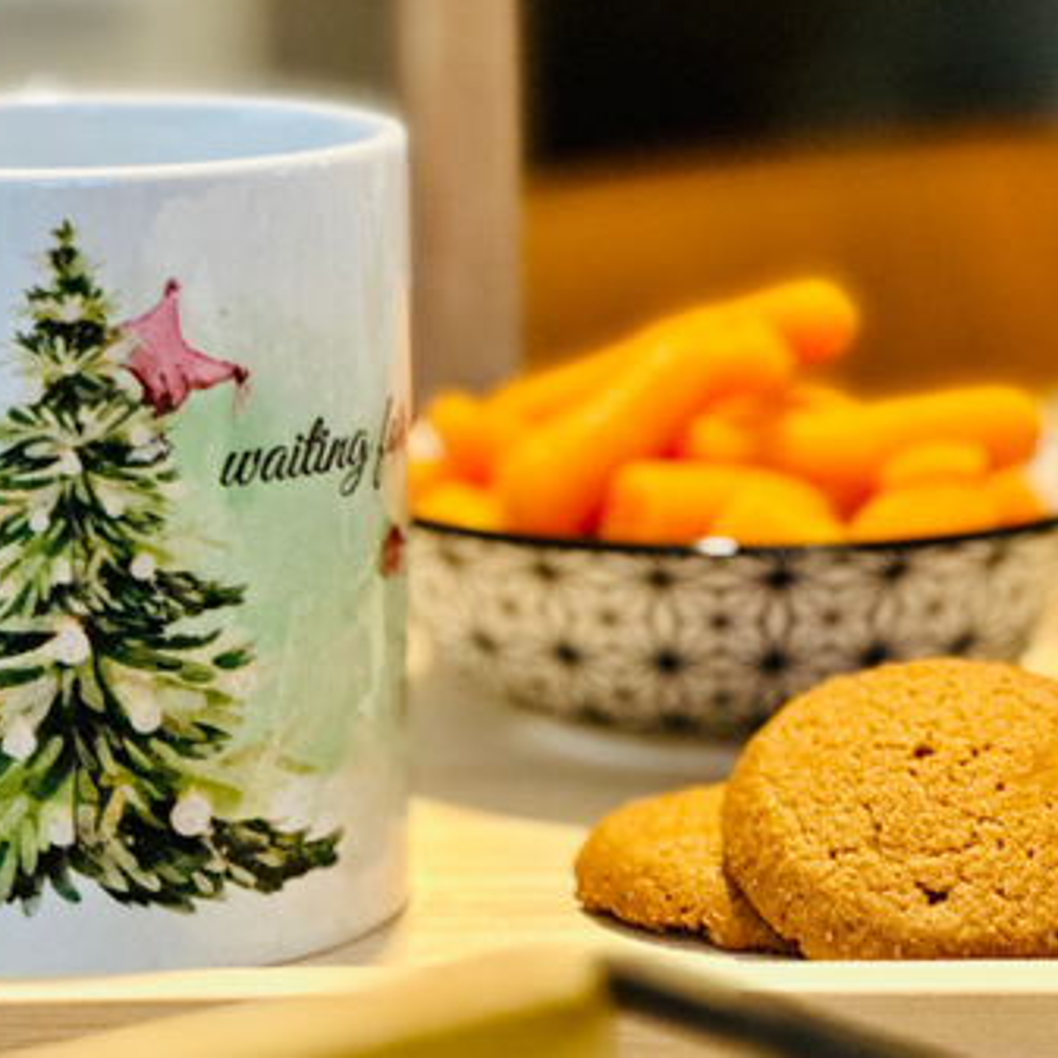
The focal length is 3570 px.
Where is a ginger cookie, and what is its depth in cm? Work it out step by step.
Pixel: (670, 871)
Opposite edges: (598, 827), (792, 949)
Size in pixels = √((792 - 598)² + (949 - 827)²) = 229 px
Real size ≈ 3.0 cm
Distance from the camera = focal length × real size / size in pixels = 3570 × 3.0 / 229 = 46.8 cm
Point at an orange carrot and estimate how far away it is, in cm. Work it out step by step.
Pixel: (773, 306)
Opposite edges: (488, 400), (852, 302)
Size in pixels = √((852 - 488)² + (400 - 302)²) = 377 px
Real size ≈ 5.7 cm
Distance from the camera = focal length × real size / size in pixels = 3570 × 5.7 / 377 = 54.0 cm
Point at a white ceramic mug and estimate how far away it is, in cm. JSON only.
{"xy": [45, 525], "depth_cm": 43.8}
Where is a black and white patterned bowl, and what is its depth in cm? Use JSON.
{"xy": [745, 607], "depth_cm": 50.9}
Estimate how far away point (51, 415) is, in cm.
43.8
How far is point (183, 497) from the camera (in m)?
0.441
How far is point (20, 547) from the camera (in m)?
0.439
